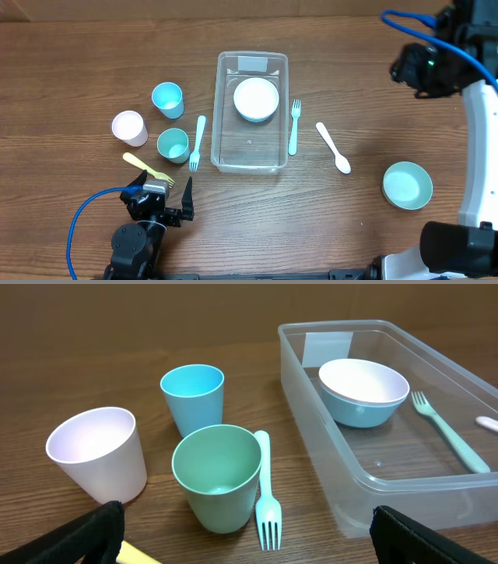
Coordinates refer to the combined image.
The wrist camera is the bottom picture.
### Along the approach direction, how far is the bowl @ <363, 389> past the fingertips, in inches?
11.6 in

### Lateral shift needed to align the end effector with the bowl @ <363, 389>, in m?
0.171 m to the right

